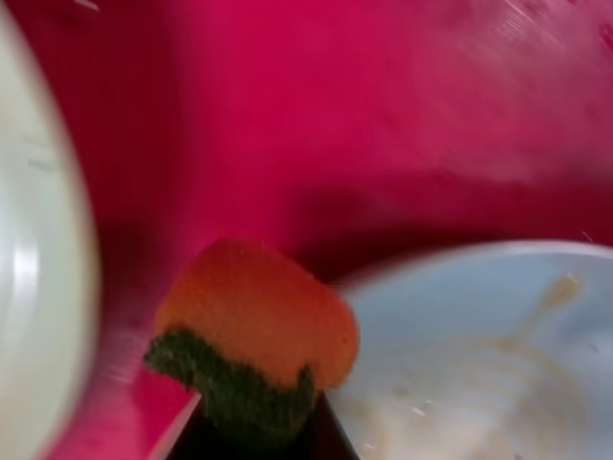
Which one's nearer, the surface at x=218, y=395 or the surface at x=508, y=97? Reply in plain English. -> Going with the surface at x=218, y=395.
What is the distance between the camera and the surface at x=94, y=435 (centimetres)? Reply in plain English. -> The surface at x=94, y=435 sits about 12.8cm away.
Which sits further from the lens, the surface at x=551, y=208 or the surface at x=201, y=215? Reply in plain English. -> Farther: the surface at x=551, y=208
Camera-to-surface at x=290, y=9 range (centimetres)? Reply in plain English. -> I'd say 10.0cm.
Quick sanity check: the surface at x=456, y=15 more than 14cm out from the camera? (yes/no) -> no
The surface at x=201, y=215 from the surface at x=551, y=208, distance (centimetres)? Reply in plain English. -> ~9.3cm
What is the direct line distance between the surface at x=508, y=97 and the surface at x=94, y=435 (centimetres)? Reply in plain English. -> Roughly 13.8cm in a straight line.
